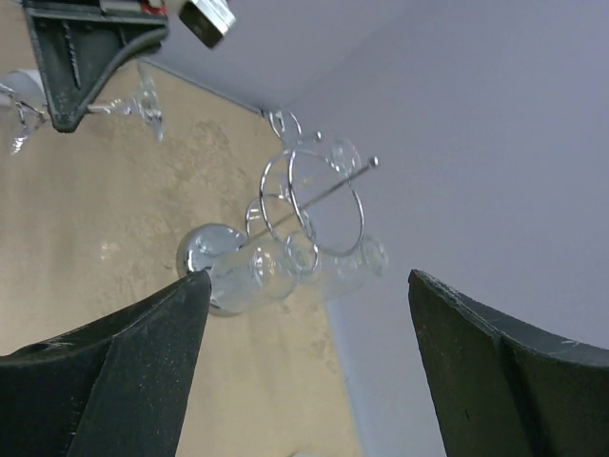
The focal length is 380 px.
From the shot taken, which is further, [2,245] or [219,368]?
[219,368]

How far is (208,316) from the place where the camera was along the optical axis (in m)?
0.54

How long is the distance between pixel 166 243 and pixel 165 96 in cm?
28.1

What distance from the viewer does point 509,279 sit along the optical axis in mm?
573

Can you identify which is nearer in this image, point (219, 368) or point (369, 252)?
point (369, 252)

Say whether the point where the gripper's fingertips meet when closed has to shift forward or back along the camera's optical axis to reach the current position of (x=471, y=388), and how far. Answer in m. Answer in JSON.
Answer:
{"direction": "back", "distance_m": 0.062}

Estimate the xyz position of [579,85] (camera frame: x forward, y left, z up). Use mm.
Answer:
(542, -392, 219)

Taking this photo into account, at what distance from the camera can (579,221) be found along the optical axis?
20.64 inches

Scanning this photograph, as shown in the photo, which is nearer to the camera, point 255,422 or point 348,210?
point 255,422

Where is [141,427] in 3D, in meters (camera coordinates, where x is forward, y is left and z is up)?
(0.093, 0.043, -0.048)

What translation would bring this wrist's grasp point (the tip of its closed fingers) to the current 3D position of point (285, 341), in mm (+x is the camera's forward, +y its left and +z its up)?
(479, 43, -162)

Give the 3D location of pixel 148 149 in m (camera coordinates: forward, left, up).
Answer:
(0.578, 0.254, 0.132)

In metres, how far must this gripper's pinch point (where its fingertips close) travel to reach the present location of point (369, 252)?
0.33

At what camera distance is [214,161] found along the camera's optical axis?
0.68 m

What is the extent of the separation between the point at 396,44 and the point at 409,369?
62.8 cm

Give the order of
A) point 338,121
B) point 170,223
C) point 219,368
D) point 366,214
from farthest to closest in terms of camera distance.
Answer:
point 338,121
point 366,214
point 170,223
point 219,368

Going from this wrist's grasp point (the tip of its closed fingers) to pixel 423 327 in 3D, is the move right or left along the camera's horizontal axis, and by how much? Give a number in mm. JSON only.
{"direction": "right", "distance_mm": 39}

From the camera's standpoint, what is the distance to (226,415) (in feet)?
1.62

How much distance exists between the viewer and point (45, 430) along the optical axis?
64 mm

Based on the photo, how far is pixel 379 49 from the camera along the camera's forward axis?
0.77m

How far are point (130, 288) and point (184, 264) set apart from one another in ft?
0.26

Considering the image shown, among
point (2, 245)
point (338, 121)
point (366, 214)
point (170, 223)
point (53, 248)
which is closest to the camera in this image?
point (2, 245)

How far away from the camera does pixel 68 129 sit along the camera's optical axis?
0.30 meters

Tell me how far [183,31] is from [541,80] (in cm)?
61.3

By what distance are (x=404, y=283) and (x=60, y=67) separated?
58.1cm

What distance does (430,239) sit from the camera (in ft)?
2.17

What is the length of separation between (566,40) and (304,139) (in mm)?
519
